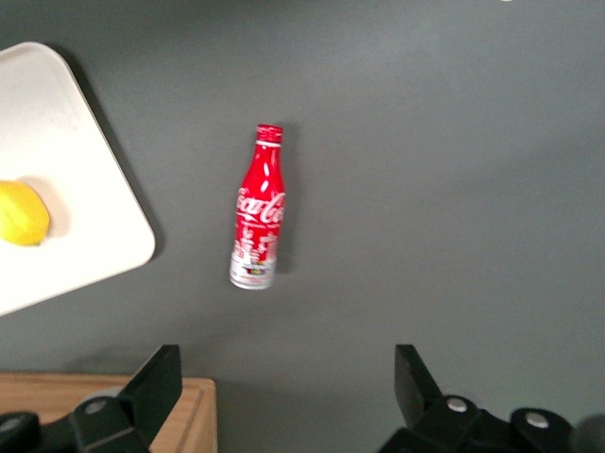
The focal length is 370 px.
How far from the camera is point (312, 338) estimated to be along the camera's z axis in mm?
498

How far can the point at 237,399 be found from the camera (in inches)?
20.53

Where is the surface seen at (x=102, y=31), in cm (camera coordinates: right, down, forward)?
(-21.9, -21.0, 38.7)

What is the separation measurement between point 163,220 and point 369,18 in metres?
0.332

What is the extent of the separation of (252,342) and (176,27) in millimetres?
393

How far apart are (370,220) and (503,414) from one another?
37.6 centimetres

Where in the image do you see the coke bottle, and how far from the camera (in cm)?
[257,209], 39.5 cm

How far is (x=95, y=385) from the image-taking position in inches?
19.00

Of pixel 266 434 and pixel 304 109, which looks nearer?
pixel 304 109

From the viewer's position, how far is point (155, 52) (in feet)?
1.294

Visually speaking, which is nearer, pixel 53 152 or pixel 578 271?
pixel 53 152

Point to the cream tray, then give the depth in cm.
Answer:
(86,189), 43.1 cm

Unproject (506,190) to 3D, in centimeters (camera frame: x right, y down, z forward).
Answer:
(24.7, -4.6, 44.9)

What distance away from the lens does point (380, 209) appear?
45.1cm

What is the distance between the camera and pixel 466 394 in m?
0.532

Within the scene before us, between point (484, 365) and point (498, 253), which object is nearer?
point (498, 253)

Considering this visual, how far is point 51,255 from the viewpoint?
0.452 m

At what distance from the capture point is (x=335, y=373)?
1.688 feet

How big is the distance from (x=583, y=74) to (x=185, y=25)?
450mm
